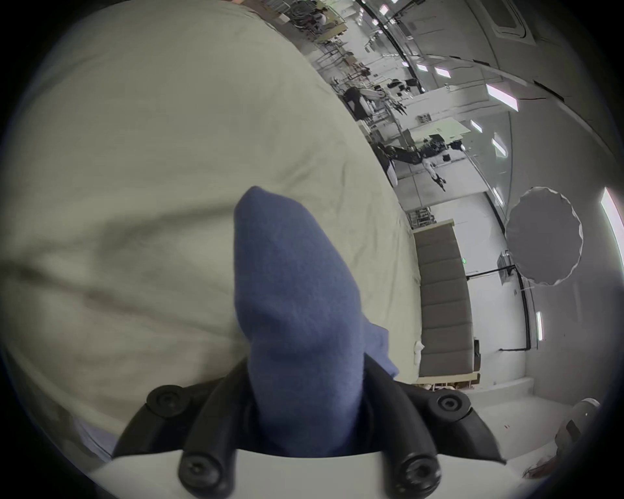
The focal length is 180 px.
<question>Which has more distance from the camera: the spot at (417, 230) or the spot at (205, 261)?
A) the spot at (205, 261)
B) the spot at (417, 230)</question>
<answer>B) the spot at (417, 230)</answer>
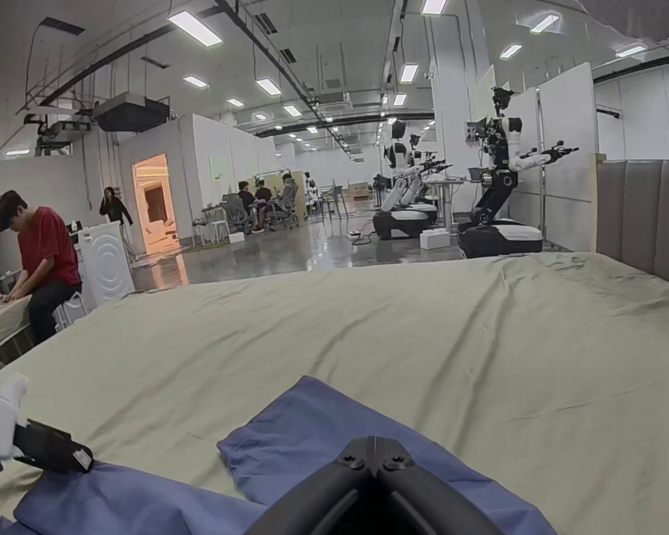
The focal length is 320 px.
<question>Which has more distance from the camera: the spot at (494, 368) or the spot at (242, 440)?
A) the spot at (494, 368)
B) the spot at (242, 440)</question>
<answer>A) the spot at (494, 368)</answer>
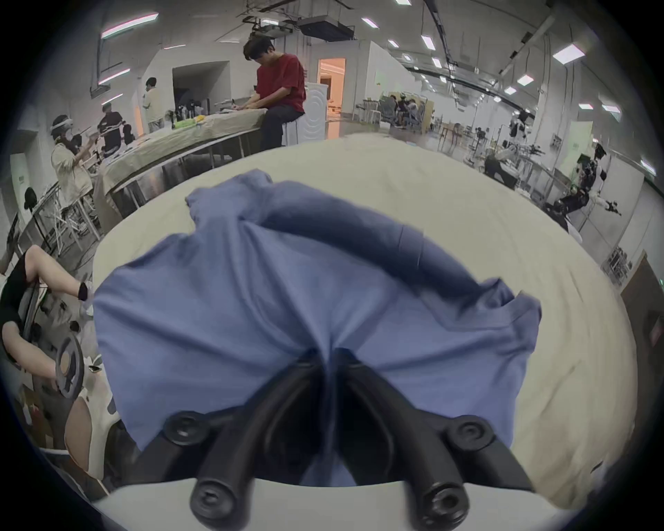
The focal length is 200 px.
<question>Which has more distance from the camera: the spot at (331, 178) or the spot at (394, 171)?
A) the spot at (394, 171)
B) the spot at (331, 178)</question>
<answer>A) the spot at (394, 171)</answer>
